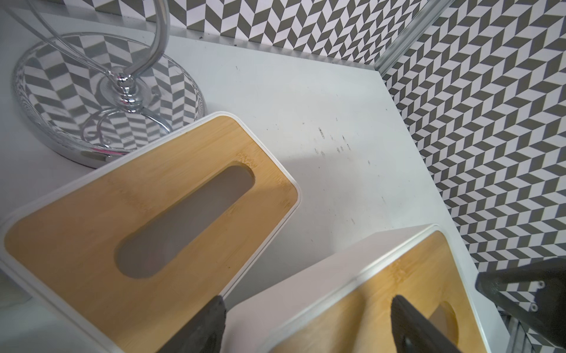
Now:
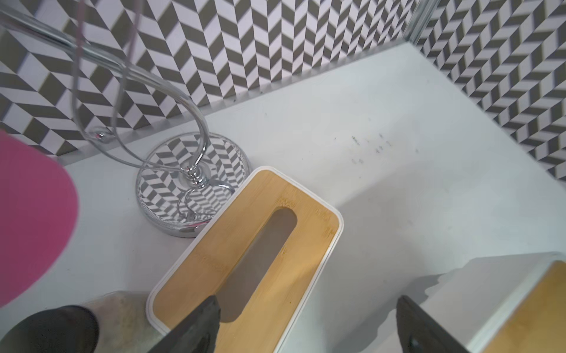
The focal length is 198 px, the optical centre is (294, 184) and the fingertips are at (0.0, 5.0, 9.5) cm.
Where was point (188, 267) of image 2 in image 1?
[90, 195]
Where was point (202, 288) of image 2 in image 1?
[107, 227]
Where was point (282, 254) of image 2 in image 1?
[230, 212]
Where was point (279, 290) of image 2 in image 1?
[218, 251]
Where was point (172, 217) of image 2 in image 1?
[71, 132]
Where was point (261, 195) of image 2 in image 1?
[217, 141]
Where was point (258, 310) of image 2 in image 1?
[187, 268]
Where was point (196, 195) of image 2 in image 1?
[119, 118]
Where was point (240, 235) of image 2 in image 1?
[181, 176]
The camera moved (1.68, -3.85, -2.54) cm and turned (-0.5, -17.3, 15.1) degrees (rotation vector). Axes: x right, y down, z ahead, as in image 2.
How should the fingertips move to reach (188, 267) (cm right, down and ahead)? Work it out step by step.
Same point in image 1: (90, 195)
Lens distortion: small, but non-square pixels can throw off triangulation
Depth ~ 18.0 cm
Right of the camera ~ -9.6 cm
Down from the camera ~ 7.1 cm
From the fingertips = (right, down, depth) - fingertips = (-9.6, 7.1, 18.0) - (0.0, 5.0, 9.5) = (-9.6, 2.1, 8.5) cm
Would the fingertips close on that exact spot? no
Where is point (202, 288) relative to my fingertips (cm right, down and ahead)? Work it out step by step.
Same point in image 1: (107, 227)
Lens distortion: small, but non-square pixels can throw off triangulation
Depth ~ 17.6 cm
Right of the camera ~ -8.2 cm
Down from the camera ~ 8.7 cm
From the fingertips = (right, down, depth) - fingertips = (-8.2, 8.7, 17.6) - (0.0, 5.0, 9.5) = (-8.2, 3.7, 8.1) cm
Would the fingertips close on that exact spot? no
